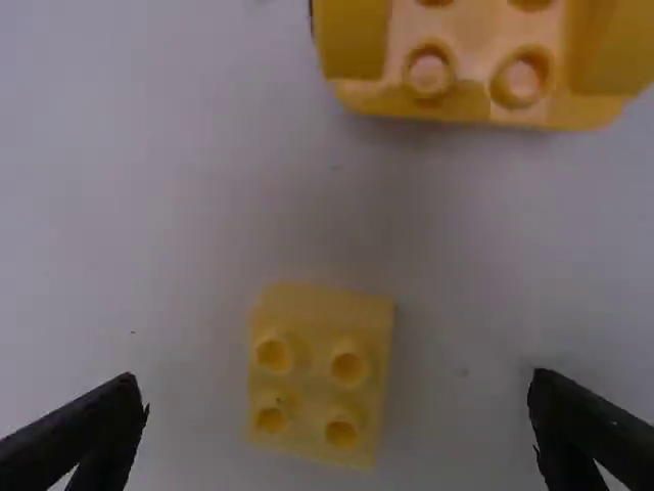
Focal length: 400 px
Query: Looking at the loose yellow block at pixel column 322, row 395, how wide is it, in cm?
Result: 3.1
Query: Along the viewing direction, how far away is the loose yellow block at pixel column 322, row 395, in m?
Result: 0.089
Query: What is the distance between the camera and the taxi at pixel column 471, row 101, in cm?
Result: 7.1
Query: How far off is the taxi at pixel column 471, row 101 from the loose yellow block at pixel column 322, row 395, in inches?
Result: 2.7
